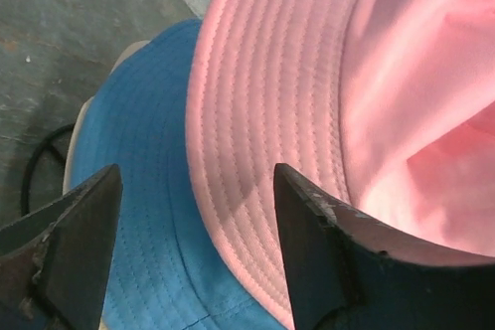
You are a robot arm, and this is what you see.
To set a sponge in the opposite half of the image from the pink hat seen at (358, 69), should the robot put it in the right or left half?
Left.
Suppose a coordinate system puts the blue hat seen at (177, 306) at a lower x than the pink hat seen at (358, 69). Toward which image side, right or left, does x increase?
Right.
